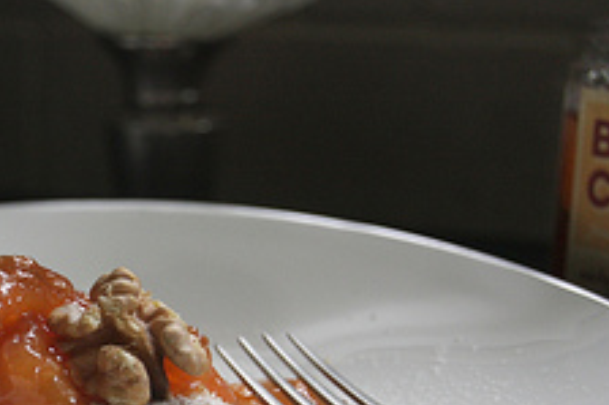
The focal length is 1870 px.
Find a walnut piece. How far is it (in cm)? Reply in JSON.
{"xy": [126, 341], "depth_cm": 36.5}
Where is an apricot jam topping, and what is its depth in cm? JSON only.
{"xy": [23, 343], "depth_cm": 36.3}
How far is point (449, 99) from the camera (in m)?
0.57
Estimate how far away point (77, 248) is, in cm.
45.1
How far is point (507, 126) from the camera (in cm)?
56.0
